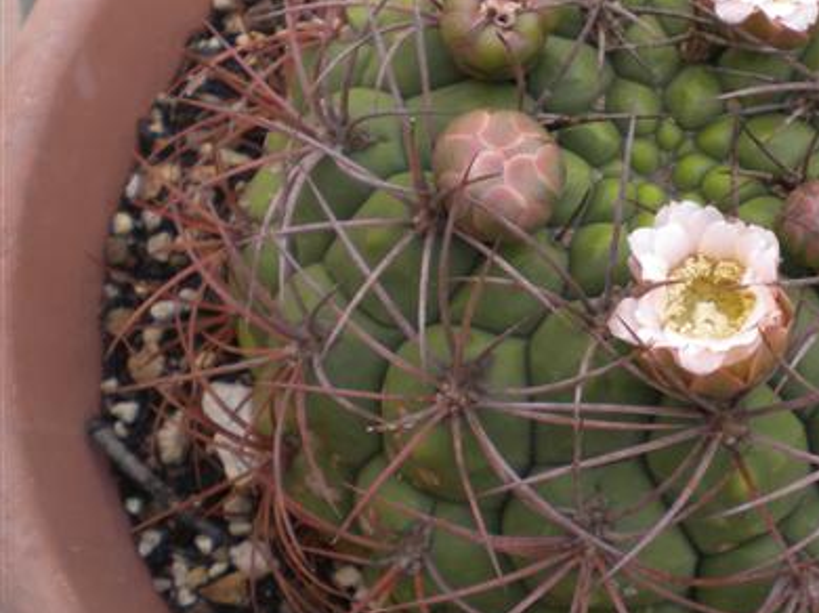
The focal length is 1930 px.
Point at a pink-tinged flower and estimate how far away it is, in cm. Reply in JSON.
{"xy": [704, 301], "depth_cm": 34.1}
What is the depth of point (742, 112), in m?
0.376
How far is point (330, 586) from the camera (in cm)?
44.1
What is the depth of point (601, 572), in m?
0.355
